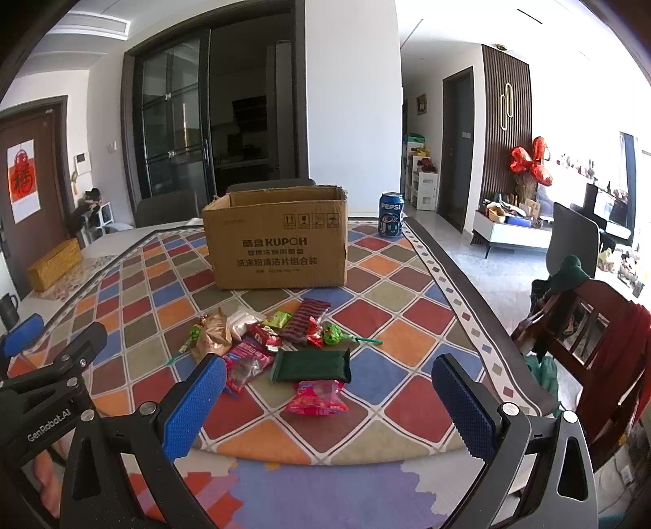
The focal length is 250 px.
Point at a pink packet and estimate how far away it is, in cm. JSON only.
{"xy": [317, 398], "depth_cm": 20.8}
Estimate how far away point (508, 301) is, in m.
1.545
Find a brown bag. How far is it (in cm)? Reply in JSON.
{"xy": [214, 336], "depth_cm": 26.3}
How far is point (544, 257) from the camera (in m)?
2.173
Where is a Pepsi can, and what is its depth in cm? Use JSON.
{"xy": [391, 214], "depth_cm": 59.4}
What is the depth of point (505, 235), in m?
1.976
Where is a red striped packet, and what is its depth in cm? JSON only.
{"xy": [305, 322], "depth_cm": 34.2}
